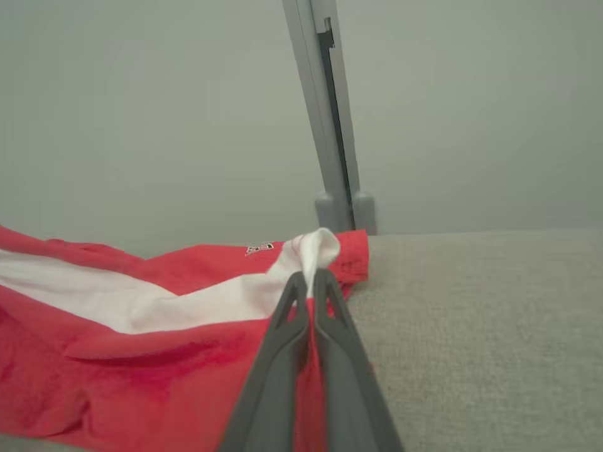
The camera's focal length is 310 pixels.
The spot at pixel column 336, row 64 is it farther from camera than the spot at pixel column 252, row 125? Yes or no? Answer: no
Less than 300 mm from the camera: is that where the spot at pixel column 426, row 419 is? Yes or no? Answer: yes
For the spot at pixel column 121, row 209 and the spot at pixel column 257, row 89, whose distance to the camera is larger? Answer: the spot at pixel column 121, row 209
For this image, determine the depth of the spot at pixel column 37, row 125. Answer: about 682 mm
